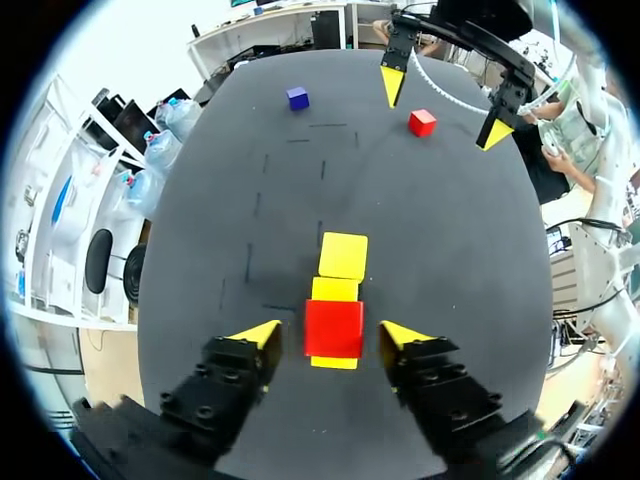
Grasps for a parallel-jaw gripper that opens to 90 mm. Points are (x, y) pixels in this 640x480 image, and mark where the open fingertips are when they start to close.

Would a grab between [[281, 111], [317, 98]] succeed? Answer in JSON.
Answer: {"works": true}

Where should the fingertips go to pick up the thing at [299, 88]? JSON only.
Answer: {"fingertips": [[284, 105], [312, 98]]}

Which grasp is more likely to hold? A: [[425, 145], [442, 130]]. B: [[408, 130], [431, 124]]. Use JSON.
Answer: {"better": "B", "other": "slips"}

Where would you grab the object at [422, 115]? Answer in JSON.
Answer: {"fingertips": [[396, 124], [442, 130]]}

